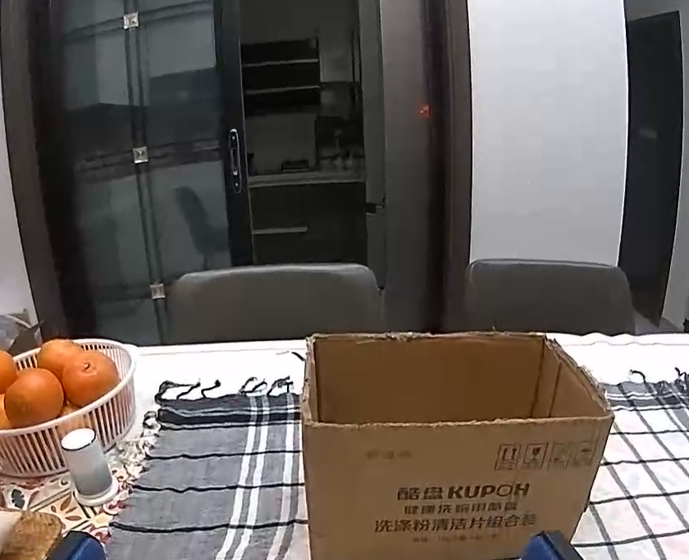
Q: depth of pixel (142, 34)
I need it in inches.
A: 59.2 in from the camera.
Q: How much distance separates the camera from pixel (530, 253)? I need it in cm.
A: It's roughly 166.9 cm from the lens.
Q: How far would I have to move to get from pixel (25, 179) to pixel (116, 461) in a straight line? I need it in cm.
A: About 146.5 cm apart.
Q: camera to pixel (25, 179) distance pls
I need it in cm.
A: Its depth is about 153.1 cm.
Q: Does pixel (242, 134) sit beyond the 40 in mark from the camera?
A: Yes.
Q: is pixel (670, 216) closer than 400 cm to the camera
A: Yes.
